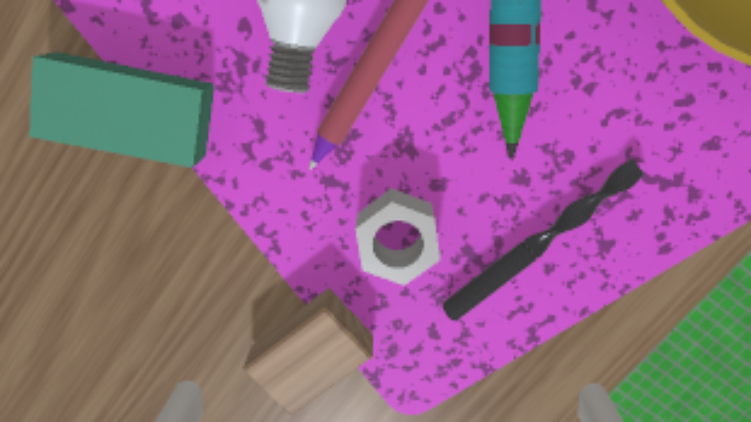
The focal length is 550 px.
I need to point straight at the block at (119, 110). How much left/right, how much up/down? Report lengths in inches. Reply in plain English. Needs 4.0 inches to the left and 2.5 inches up to point at the block at (119, 110).
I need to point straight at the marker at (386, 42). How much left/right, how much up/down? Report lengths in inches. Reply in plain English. Needs 0.1 inches to the left and 3.4 inches up to point at the marker at (386, 42).
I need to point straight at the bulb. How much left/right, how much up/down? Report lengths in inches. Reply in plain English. Needs 1.2 inches to the left and 3.9 inches up to point at the bulb.
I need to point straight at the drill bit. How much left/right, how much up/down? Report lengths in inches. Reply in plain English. Needs 2.5 inches to the right and 0.1 inches up to point at the drill bit.
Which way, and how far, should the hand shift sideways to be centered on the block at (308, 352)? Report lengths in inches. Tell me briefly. Something like 1.4 inches to the left.
